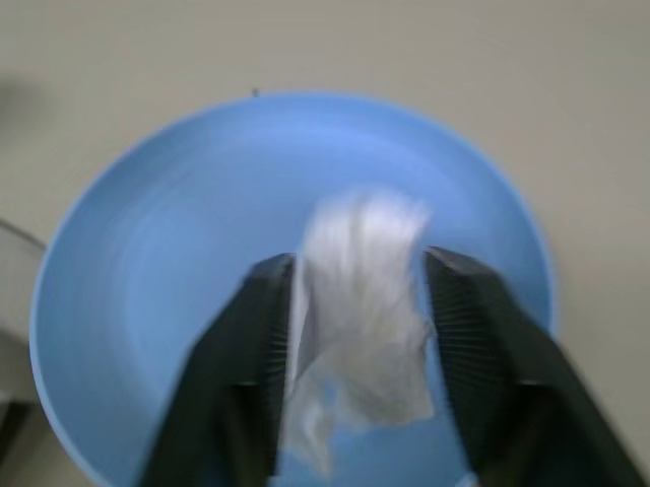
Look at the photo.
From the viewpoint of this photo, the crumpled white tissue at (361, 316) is 10.2 cm away.
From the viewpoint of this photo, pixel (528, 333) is 6.6 cm away.
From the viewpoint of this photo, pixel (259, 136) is 20.8 cm away.
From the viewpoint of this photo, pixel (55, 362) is 13.9 cm away.
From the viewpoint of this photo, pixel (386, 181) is 19.8 cm away.
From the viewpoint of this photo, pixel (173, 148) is 19.7 cm away.
